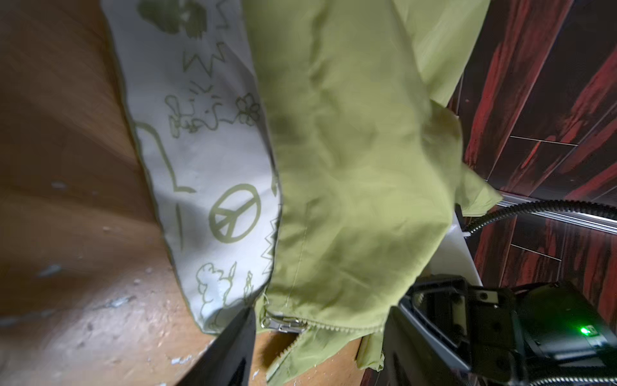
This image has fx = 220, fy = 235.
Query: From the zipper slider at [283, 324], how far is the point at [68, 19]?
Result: 0.170m
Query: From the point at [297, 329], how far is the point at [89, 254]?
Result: 0.132m
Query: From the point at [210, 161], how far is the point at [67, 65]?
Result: 0.048m
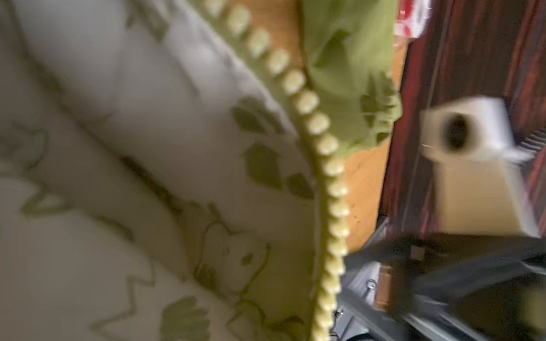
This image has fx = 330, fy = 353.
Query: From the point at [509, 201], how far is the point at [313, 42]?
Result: 0.162m
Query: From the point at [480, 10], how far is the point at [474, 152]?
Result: 0.367m
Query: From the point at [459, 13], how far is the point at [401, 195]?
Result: 0.269m
